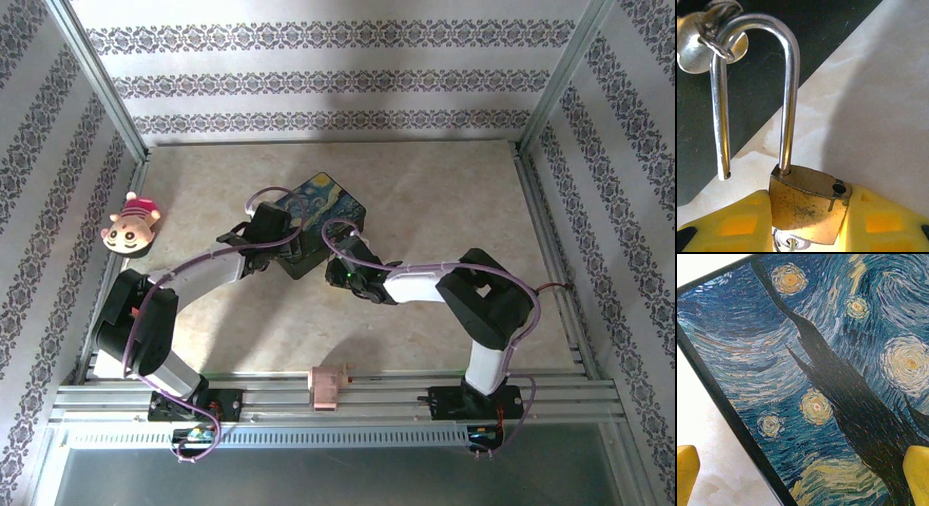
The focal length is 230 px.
In a straight line, how far is the small brass padlock located at (804, 203) from the fingertips?
14 mm
Is the metal clasp located at (693, 40) left or right of the robot hand?
Options: right | left
left
What is the up/down distance the TCP must travel in the tool frame to align with the metal clasp located at (693, 40)?
Options: down by 65 mm | up by 65 mm
up by 65 mm
distance from camera to the metal clasp located at (693, 40)?
Options: 42 mm | 61 mm | 91 mm
61 mm
